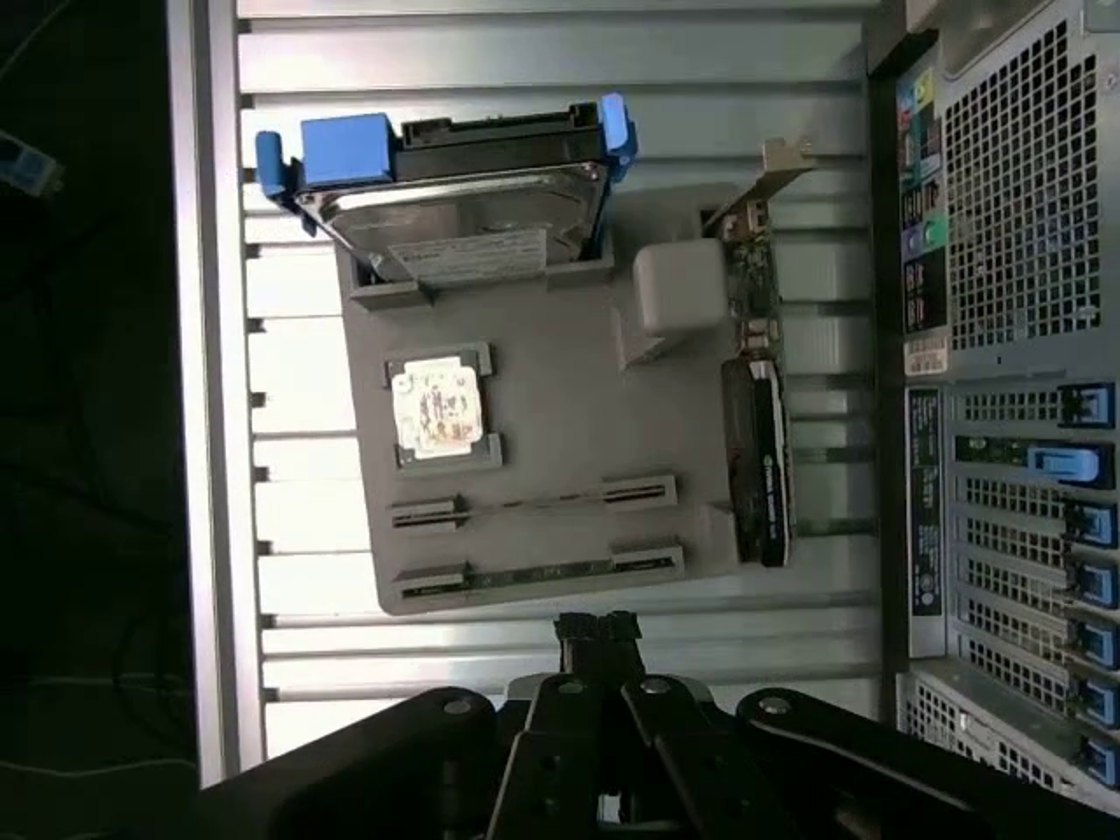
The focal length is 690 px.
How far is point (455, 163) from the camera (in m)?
0.213
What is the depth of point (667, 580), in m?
0.356
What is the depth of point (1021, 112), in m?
0.265
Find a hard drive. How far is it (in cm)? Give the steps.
Position in the image: (448, 202)
Endpoints: (290, 210), (611, 184)
Apparent span = sqrt((611 - 290)^2 + (210 - 184)^2) = 322 px
Physical span: about 10.7 cm
Depth = focal length * physical span / apparent span = 690 * 10.7 / 322 = 22.9 cm
